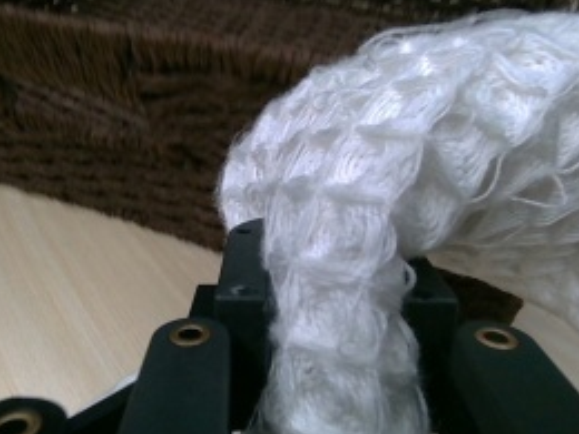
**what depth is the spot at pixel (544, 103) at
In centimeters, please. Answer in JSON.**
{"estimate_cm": 7.5}

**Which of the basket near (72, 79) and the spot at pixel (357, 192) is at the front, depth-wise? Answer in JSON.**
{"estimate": "spot at pixel (357, 192)"}

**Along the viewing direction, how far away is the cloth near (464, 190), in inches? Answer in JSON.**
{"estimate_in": 3.0}

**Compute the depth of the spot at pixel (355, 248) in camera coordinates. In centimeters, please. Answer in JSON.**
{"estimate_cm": 7.1}

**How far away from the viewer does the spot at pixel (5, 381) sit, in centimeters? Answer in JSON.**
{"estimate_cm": 20.2}

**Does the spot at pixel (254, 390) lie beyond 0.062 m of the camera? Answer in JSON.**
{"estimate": true}

